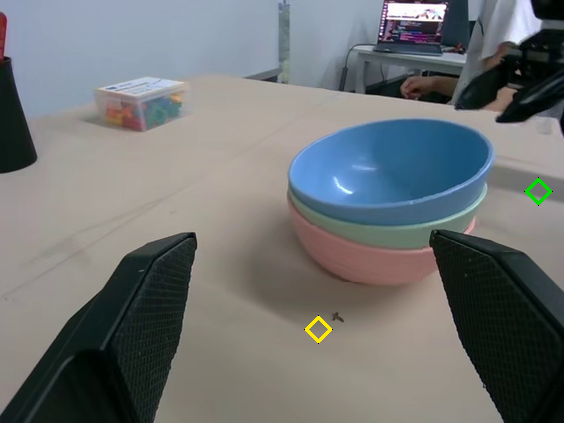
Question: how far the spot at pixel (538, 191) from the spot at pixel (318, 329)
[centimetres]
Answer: 30.6 centimetres.

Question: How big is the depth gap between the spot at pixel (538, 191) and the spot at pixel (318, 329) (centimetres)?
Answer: 14.4 centimetres.

